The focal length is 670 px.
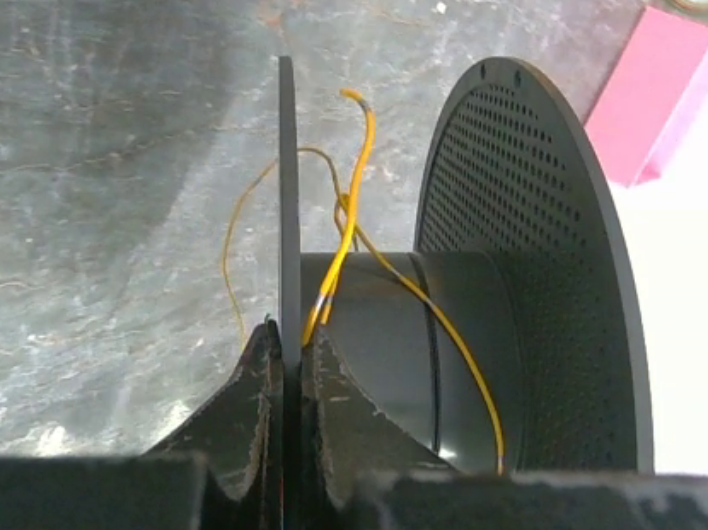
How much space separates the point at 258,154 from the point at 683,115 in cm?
64.2

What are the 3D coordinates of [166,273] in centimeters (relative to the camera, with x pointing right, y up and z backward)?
(-9.1, -0.4, -31.9)

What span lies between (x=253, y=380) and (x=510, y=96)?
114 millimetres

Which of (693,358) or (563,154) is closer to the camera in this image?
(563,154)

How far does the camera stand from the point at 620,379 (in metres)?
0.129

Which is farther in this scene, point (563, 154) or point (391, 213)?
point (391, 213)

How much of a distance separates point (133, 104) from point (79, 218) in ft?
0.167

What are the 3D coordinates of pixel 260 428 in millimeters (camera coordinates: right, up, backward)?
(-12, -21, -87)

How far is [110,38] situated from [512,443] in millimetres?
184

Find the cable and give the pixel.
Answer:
(348, 229)

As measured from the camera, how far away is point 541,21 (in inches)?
19.49

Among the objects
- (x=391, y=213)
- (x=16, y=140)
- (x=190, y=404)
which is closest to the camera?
(x=16, y=140)

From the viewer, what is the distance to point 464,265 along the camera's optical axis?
0.194 metres

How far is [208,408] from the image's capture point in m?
0.095

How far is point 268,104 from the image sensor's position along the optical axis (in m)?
0.310

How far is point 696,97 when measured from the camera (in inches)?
30.95

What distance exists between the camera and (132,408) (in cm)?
36.0

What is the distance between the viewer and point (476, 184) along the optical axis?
0.668ft

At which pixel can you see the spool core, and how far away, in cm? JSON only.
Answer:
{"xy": [383, 350], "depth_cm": 17.7}
